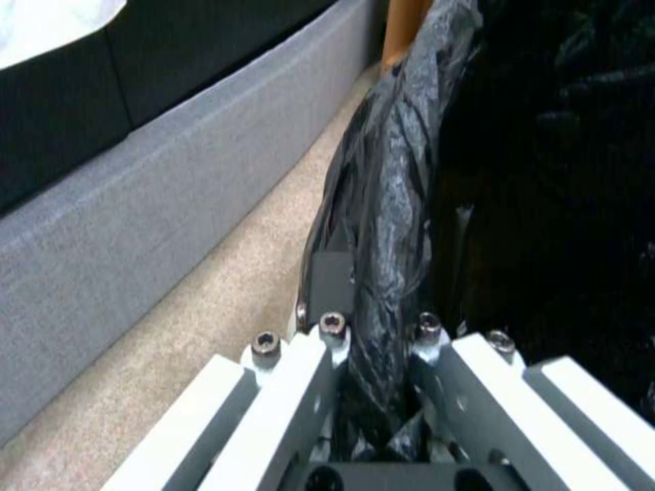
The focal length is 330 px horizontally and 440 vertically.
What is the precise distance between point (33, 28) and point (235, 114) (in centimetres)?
28.1

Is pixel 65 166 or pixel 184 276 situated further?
pixel 184 276

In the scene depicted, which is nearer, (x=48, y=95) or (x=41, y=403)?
(x=48, y=95)

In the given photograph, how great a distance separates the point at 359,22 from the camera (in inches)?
33.24

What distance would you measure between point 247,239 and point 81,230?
0.844ft

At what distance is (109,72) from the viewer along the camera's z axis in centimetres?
35.8

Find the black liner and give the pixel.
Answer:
(389, 226)

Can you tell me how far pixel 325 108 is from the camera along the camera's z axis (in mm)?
766

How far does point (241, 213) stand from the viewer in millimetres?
587

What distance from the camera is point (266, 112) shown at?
56.9cm

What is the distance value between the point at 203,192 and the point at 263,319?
16.6 cm

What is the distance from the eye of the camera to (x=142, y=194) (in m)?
0.406

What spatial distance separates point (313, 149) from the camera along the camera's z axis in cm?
75.8

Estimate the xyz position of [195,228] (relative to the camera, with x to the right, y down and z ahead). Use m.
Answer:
(-0.196, -0.019, 0.499)

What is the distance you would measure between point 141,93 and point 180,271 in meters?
0.196

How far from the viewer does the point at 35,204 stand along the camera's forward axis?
0.326 m

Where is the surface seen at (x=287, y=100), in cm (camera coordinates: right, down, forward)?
(-7.2, -20.1, 61.6)

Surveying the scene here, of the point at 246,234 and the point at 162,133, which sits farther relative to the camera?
the point at 246,234
